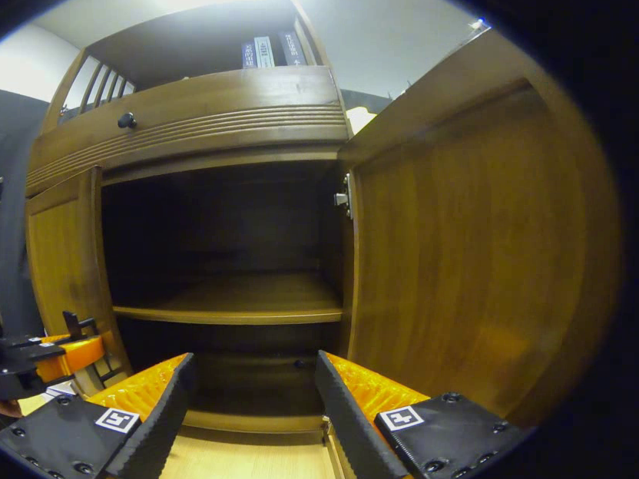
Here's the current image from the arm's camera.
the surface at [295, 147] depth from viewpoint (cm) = 28.4
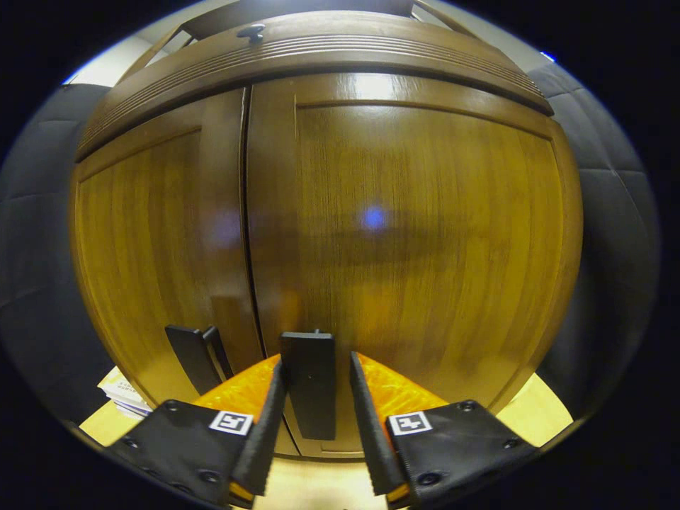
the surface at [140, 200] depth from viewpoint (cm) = 12.2
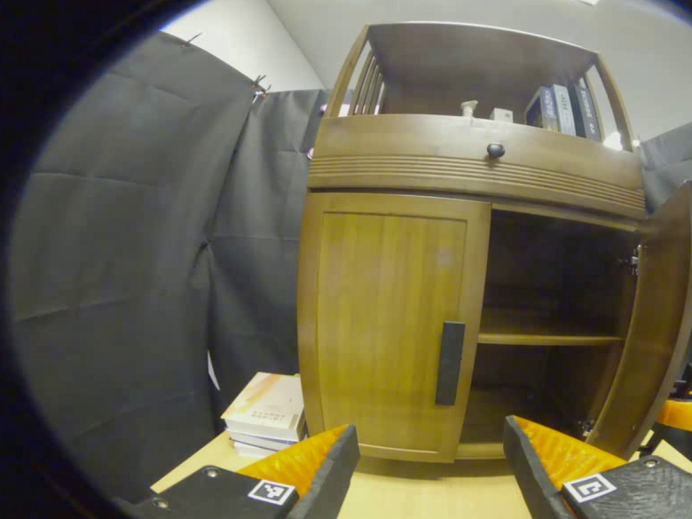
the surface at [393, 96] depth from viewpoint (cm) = 80.9
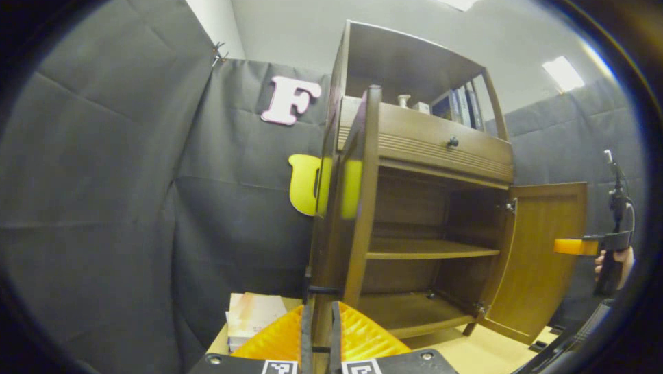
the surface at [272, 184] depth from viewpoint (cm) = 99.2
